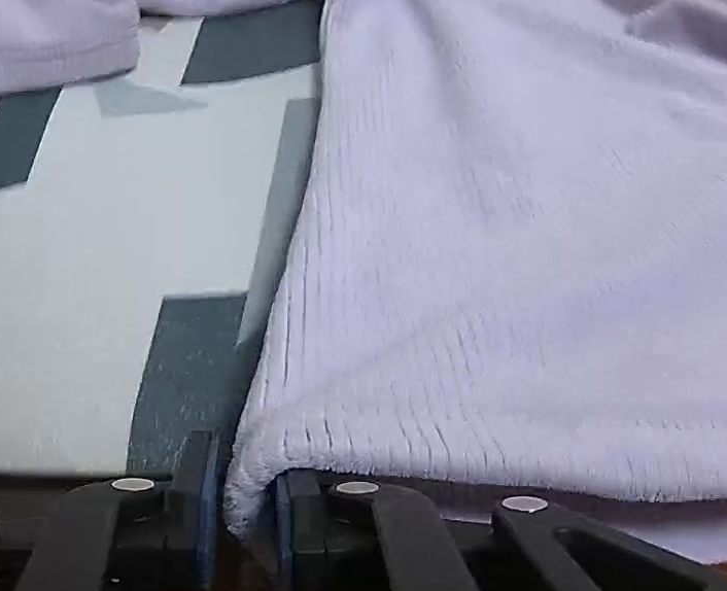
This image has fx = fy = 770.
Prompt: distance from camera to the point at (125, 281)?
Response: It's about 10.0in away.

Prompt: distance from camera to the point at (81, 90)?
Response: It's about 14.2in away.

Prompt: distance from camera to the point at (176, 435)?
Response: It's about 8.2in away.

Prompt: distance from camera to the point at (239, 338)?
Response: It's about 9.3in away.

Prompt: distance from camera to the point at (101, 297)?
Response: It's about 9.8in away.

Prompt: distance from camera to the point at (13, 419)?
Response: It's about 8.3in away.

